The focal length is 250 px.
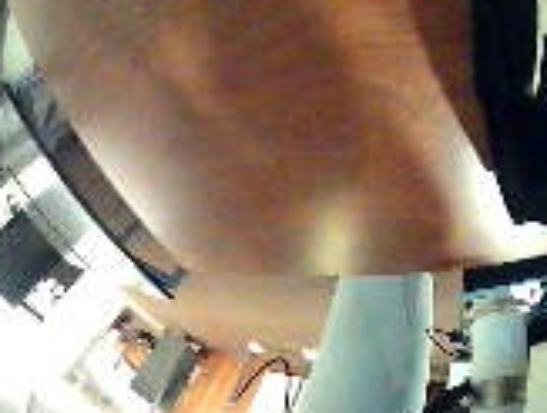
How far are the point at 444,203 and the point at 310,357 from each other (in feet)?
11.763

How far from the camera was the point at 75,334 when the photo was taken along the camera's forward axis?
464.3 cm

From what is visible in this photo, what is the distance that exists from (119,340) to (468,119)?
834.1cm

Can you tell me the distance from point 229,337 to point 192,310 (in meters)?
0.816

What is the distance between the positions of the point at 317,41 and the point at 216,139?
12.9cm

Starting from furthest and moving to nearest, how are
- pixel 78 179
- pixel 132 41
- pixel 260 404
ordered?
pixel 260 404 > pixel 78 179 > pixel 132 41

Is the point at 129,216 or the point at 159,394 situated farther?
the point at 159,394

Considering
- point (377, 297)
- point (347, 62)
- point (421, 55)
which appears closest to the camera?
point (421, 55)

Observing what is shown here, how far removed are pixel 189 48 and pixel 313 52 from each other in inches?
4.08

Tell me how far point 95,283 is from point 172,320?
2.274 m

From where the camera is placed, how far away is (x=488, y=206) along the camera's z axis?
16.9cm

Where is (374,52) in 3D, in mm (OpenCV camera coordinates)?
(64, -96, 134)

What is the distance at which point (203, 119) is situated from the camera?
0.721 feet

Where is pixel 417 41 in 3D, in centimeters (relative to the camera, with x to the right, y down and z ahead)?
(8.8, -9.7, 11.9)

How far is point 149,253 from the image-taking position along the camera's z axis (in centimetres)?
252.0

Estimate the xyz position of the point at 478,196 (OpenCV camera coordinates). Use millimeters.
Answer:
(164, -5, 168)

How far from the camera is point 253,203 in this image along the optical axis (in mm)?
271

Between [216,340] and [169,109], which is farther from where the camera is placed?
[216,340]

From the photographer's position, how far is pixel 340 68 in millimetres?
149

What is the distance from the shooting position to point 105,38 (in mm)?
193

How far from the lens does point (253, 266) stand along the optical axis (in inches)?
14.40

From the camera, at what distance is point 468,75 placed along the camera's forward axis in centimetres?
11.8
